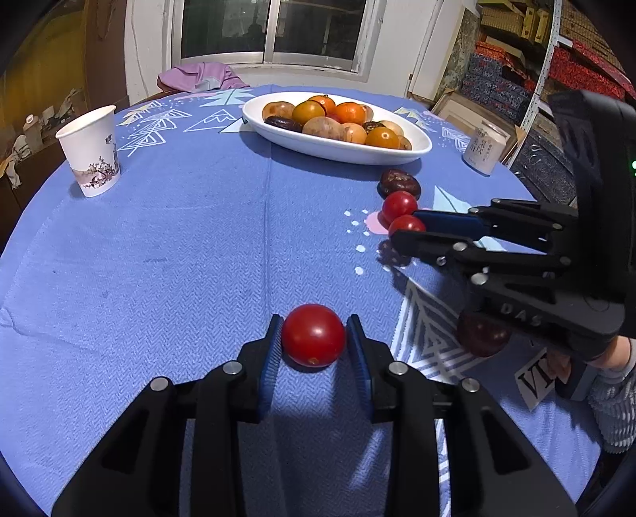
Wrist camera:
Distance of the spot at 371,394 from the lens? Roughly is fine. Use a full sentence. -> From the lens, the spot at 371,394 is about 7 cm away.
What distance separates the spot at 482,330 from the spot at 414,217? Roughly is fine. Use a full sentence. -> The straight-line distance between the spot at 482,330 and the spot at 414,217 is 9 cm.
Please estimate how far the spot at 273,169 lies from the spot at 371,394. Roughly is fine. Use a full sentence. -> In the real scene, the spot at 273,169 and the spot at 371,394 are separated by 22 cm, point to point.
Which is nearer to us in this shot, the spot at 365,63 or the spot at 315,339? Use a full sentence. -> In the comparison between the spot at 365,63 and the spot at 315,339, the closer to the camera is the spot at 315,339.
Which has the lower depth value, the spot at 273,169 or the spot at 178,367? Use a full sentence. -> Measured from the camera, the closer of the spot at 273,169 and the spot at 178,367 is the spot at 178,367.
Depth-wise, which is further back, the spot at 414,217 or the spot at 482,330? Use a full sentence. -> In terms of distance to the camera, between the spot at 414,217 and the spot at 482,330 the larger belongs to the spot at 414,217.
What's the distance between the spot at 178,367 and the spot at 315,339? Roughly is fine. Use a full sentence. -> The direct distance between the spot at 178,367 and the spot at 315,339 works out to 7 cm.
